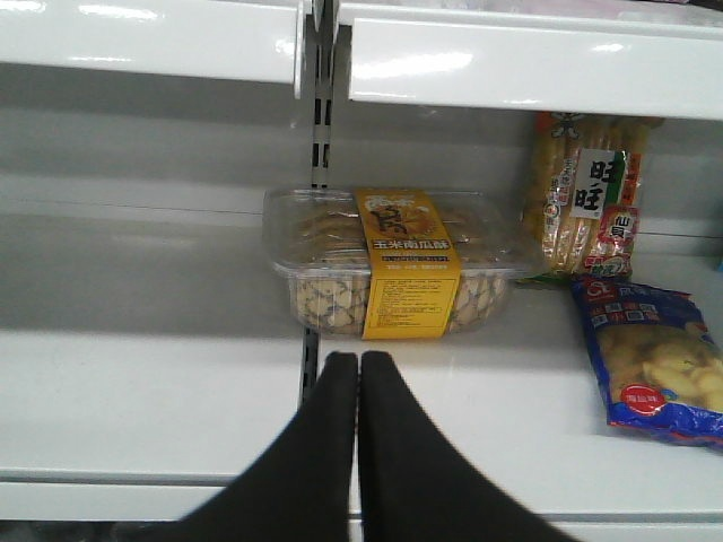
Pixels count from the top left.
What's the spatial distance between point <334, 247> and point <284, 353> (millimetres)? Reply in plain English. Measured in 3D, the distance from point <334, 247> to point <284, 353> is 104 mm.
I want the one farther from the camera, point <43, 414> or point <203, 260>. Reply in plain English. For point <43, 414> versus point <203, 260>, the deeper object is point <203, 260>.
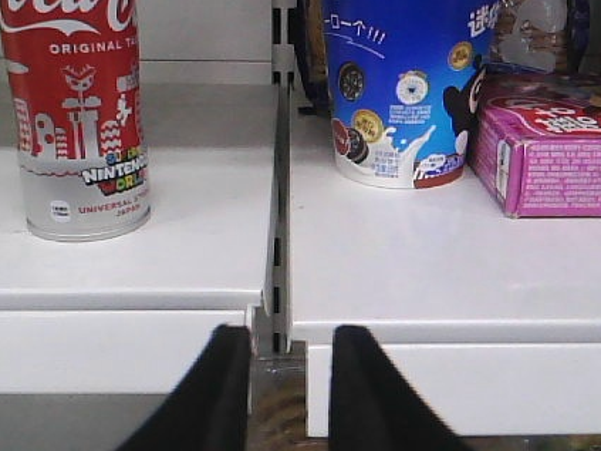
What's the spatial distance between point <255, 9> and point <131, 319> (millimetres)? Reply in plain English. Measured in 3D, the distance from point <255, 9> to point <131, 319> is 360 mm.
I want the one farther from the camera, point <131, 319> or point <242, 207>. Reply in plain English. For point <131, 319> versus point <242, 207>, the deeper object is point <242, 207>.
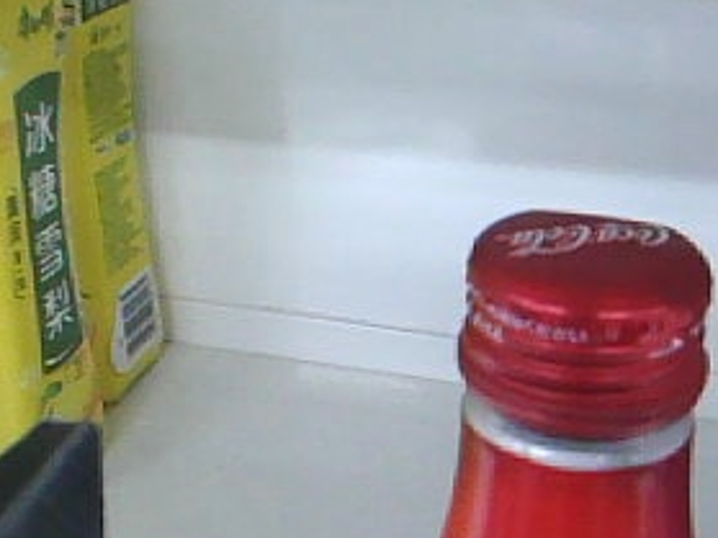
What's the spatial distance between point <297, 426> and point <274, 127> (millimetres)? Reply in plain English. Measured in 3D, the distance from point <297, 426> to point <274, 127> is 108 mm.
